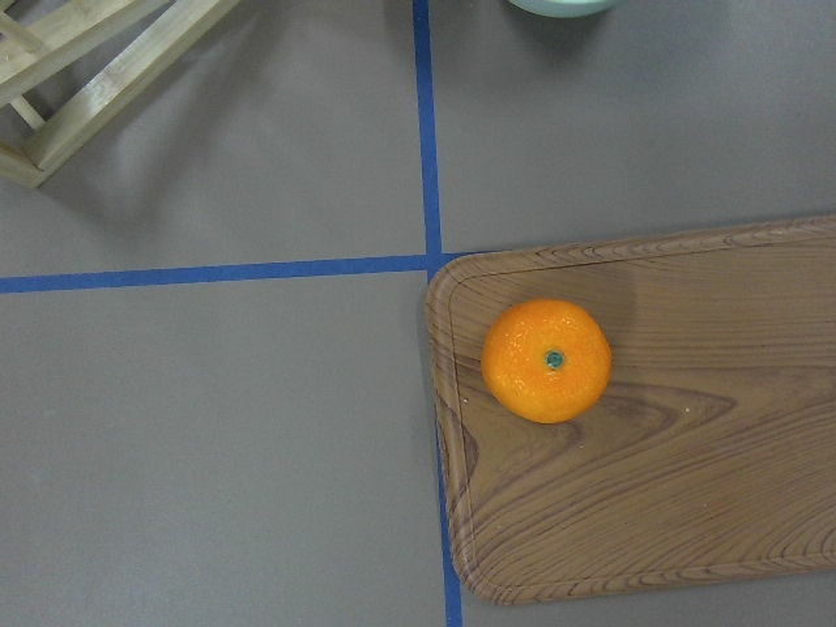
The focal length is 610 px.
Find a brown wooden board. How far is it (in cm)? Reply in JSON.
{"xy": [653, 497], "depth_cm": 37.2}
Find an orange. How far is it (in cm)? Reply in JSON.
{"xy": [547, 361], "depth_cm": 32.9}
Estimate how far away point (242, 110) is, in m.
0.393
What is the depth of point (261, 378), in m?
0.389
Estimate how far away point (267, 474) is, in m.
0.388
